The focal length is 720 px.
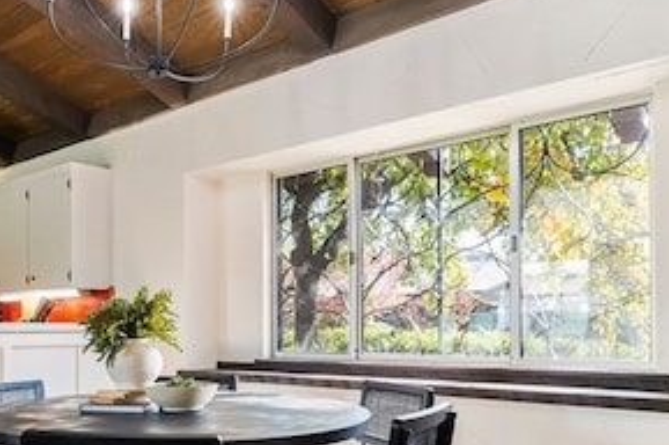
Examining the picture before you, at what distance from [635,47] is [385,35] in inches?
43.6

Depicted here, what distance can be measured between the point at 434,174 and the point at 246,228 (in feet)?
4.19

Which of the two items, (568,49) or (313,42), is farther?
(313,42)

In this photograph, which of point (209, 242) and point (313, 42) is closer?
point (313, 42)

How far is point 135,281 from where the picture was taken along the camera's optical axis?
187 inches

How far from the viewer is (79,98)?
16.5 feet

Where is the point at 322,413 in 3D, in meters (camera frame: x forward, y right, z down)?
(2.19, -0.04, 0.59)

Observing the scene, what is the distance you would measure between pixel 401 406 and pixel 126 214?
2.81 m

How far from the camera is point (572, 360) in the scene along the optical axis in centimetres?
346

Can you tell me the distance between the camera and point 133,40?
14.1 ft

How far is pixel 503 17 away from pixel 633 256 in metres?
1.15

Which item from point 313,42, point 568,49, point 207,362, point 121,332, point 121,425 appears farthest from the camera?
point 207,362

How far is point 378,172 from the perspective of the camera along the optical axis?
428 cm

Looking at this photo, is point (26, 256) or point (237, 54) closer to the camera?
point (237, 54)

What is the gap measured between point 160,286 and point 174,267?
184 millimetres

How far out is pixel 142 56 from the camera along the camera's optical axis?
427cm

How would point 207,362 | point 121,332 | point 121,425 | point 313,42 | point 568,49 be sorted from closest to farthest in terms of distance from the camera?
point 121,425 < point 121,332 < point 568,49 < point 313,42 < point 207,362

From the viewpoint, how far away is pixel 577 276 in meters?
3.50

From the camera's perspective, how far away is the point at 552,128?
367 centimetres

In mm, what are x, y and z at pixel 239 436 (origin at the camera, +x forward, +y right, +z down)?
(1752, -237, 539)

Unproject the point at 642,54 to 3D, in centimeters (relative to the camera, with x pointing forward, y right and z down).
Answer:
(305, 110, -59)

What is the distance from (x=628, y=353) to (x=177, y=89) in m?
2.86

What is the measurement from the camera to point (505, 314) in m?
3.68
